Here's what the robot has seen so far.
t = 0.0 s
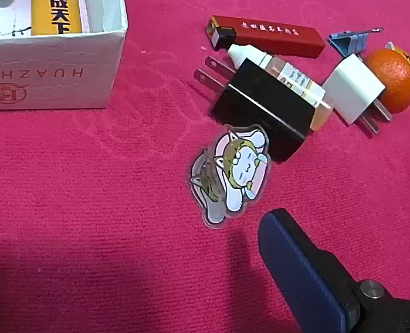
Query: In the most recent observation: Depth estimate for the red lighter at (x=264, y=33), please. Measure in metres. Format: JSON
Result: {"value_m": 0.197}
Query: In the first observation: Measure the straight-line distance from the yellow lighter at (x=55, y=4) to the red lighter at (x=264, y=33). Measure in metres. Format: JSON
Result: {"value_m": 0.116}
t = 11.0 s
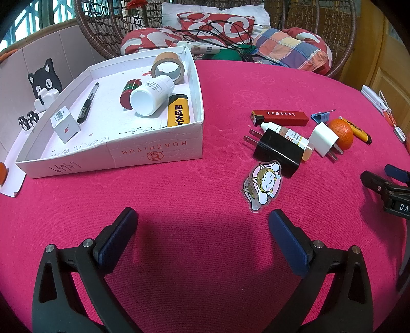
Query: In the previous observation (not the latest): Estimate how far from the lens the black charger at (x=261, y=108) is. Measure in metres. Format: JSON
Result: {"value_m": 0.153}
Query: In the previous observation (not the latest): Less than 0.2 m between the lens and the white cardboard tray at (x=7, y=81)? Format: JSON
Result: {"value": true}
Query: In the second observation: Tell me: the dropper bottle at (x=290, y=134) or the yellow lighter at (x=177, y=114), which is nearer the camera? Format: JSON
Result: {"value": "dropper bottle"}
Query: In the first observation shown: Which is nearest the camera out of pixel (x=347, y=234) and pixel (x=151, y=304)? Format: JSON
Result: {"value": "pixel (x=151, y=304)"}
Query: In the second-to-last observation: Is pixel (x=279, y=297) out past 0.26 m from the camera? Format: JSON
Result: {"value": false}
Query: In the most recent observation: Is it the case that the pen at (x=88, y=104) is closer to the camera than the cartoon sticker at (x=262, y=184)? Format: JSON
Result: {"value": false}
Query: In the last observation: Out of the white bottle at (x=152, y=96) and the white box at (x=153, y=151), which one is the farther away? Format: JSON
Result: {"value": "white bottle"}
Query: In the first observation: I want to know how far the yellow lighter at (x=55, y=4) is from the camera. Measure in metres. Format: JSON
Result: {"value_m": 0.146}
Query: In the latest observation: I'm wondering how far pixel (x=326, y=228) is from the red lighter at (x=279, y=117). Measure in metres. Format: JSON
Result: {"value_m": 0.130}
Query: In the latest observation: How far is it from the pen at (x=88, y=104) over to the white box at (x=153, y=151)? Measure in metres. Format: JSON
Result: {"value_m": 0.192}
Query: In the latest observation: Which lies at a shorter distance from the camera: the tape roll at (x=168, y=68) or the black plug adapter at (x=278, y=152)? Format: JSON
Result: {"value": "black plug adapter"}
